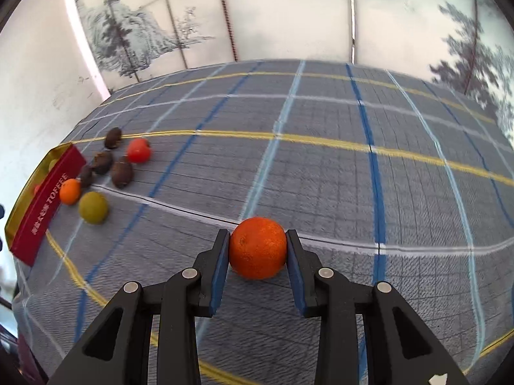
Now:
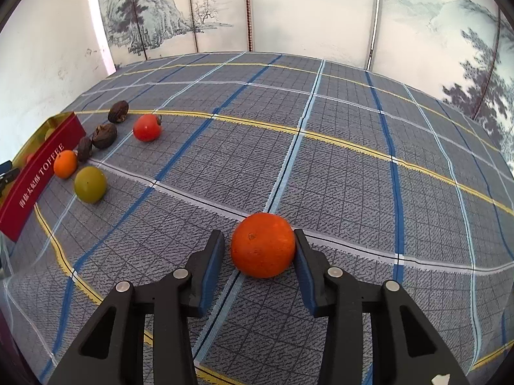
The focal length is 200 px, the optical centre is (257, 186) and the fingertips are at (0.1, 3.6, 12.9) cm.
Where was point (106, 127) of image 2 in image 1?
[103, 154]
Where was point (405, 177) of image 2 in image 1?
[386, 165]
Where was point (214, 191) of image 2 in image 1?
[198, 202]
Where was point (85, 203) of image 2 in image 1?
[91, 224]
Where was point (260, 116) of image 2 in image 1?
[239, 126]
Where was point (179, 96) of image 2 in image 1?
[166, 117]
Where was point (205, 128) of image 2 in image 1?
[190, 144]
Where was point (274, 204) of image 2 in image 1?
[251, 207]
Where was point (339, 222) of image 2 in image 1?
[313, 218]
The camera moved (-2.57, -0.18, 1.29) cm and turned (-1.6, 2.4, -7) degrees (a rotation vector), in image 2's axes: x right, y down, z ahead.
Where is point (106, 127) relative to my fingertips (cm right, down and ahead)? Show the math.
Match in image 1: (103, 154)
Lens distortion: too large to triangulate
Depth by eye ≈ 20.1 cm
Right of the camera ≈ -20.0 cm
Down from the camera ≈ -7.9 cm
From the fingertips = (right, down, depth) - fingertips = (-20.0, -7.9, 20.1) - (0.1, 3.6, 12.9) = (-20.1, -11.5, 7.2) cm
Would closing now pinch that exact spot? no
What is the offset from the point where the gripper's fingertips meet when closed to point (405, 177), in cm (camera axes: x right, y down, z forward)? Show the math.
Match in image 1: (386, 165)
Lens distortion: too large to triangulate
Depth by eye ≈ 15.8 cm
Right of the camera ≈ 14.7 cm
Down from the camera ≈ -0.9 cm
From the fingertips = (right, down, depth) - fingertips = (14.7, -0.9, 15.8) - (0.1, 3.6, 12.9) = (14.6, -4.5, 2.9) cm
Would closing now pinch that exact spot? no
